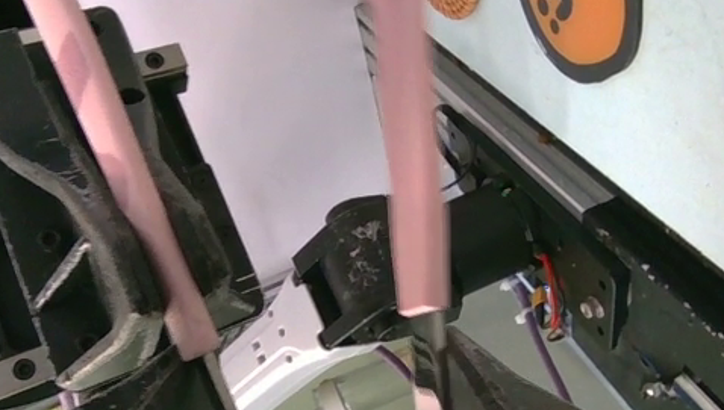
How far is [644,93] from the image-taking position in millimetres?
286

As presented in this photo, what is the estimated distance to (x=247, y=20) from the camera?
0.626 meters

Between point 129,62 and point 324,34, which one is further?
point 324,34

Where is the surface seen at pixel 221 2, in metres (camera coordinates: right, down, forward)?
(-0.130, -0.185, 0.607)

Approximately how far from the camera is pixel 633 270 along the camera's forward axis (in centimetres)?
34.4

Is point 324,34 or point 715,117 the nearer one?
point 715,117

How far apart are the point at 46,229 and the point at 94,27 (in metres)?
0.060

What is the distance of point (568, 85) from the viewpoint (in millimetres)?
339

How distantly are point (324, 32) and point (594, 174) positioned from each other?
1.217 feet

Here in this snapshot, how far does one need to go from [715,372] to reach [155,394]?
11.59 inches

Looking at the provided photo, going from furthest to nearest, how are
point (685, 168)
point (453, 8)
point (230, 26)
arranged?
1. point (230, 26)
2. point (453, 8)
3. point (685, 168)

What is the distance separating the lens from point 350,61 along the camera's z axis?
0.690 meters

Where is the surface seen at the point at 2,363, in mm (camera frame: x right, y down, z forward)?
(-98, 43, 169)

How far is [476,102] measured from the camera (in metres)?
0.461

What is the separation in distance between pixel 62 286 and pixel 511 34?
29.2cm

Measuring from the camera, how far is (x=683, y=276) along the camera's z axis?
1.052 feet

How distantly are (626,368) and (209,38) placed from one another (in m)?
0.457

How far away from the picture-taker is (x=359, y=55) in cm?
69.0

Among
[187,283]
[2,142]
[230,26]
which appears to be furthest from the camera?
[230,26]

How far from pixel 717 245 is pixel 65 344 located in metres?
0.252

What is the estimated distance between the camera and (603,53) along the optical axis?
0.299m

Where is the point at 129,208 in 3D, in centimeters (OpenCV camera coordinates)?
(-4.0, 0.1, 10.9)

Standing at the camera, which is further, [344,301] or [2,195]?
[344,301]
